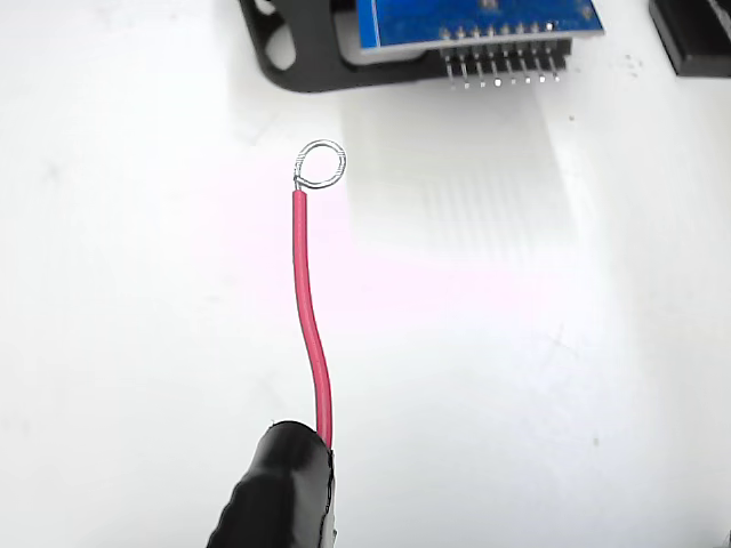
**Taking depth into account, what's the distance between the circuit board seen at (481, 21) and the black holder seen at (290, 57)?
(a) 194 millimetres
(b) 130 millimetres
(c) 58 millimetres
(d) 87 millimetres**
(b)

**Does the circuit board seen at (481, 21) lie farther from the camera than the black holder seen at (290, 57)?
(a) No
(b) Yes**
(a)

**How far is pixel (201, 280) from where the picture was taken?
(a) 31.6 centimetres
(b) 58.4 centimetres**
(a)

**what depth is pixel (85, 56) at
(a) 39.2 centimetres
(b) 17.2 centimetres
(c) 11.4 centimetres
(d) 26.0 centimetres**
(a)

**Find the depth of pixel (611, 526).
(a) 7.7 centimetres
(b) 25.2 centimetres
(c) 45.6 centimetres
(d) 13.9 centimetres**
(b)

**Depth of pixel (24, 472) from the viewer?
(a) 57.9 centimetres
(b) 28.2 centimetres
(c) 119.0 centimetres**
(b)

